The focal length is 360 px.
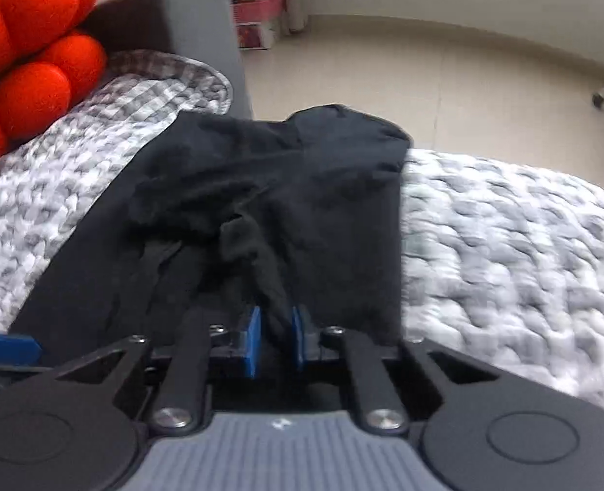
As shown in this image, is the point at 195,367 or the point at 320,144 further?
the point at 320,144

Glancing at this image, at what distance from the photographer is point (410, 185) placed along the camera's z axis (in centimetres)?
24.5

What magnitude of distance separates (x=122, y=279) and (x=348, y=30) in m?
2.062

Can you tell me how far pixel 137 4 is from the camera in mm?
438

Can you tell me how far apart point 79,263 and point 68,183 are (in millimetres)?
117

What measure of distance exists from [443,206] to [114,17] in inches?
23.29

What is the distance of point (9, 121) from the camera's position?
0.353 m

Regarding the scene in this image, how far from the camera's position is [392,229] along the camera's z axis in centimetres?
19.9

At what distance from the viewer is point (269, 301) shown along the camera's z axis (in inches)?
7.04

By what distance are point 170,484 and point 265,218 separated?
0.177 m

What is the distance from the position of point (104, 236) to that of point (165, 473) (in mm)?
213

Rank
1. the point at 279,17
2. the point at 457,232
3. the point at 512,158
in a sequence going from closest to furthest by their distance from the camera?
the point at 457,232 < the point at 512,158 < the point at 279,17

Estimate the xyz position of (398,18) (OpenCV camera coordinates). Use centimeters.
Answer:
(55.0, -122.6, 164.7)

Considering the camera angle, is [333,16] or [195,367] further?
[333,16]

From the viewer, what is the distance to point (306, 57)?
155.9 cm

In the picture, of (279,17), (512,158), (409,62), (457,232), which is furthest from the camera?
(279,17)

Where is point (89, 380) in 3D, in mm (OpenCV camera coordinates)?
(-49, 32, 70)

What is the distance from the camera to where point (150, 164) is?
0.897 feet

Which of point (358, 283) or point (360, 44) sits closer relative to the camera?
point (358, 283)

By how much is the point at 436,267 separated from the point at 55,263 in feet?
0.815

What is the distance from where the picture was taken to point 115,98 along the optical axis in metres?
0.439

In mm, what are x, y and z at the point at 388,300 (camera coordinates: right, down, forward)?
(43, 27, 174)

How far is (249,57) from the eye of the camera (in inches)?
64.82
